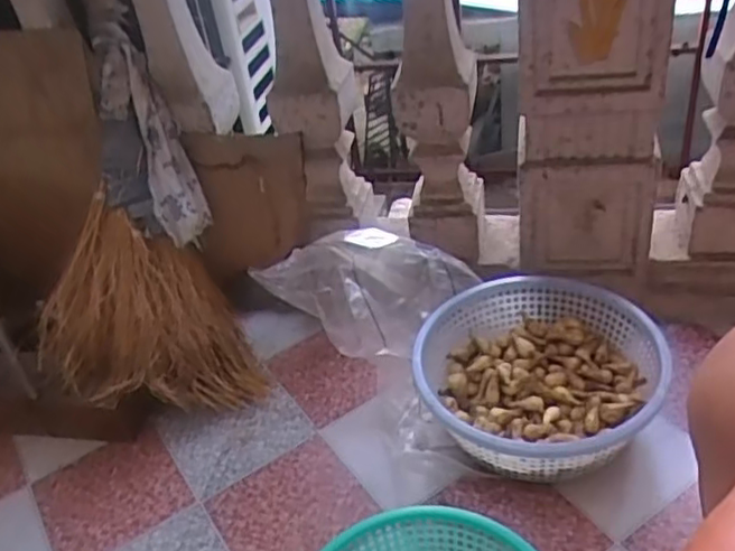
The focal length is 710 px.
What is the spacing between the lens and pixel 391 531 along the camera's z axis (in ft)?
2.582

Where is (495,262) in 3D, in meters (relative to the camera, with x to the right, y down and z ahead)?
(0.215, -0.022, 1.197)

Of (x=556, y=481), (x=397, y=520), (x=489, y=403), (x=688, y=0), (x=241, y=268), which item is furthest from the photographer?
(x=688, y=0)

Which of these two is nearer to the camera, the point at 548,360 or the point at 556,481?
the point at 556,481

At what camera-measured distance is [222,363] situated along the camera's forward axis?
3.511 feet

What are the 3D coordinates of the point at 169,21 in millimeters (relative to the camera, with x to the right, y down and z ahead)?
(-300, -385, 1083)

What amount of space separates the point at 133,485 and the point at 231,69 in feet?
2.299

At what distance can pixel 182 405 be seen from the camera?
103.4cm

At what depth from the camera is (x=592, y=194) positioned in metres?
1.020

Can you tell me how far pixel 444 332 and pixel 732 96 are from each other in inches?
19.00

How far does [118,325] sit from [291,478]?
333 millimetres

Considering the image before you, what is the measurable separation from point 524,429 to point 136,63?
0.768 meters

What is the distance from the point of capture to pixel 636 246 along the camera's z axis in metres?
1.081

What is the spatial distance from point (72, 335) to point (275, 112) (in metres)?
0.444

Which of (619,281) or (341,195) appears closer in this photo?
(619,281)

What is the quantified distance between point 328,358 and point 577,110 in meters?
0.501

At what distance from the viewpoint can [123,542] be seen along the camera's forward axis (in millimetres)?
928

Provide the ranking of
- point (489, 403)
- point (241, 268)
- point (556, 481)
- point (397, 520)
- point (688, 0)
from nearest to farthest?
point (397, 520)
point (556, 481)
point (489, 403)
point (241, 268)
point (688, 0)

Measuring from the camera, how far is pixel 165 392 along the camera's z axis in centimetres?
101.6

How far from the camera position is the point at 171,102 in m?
1.113

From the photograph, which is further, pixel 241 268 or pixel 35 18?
pixel 241 268

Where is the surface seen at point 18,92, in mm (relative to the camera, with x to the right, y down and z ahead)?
(-532, -279, 1090)

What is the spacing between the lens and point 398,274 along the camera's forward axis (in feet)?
3.672
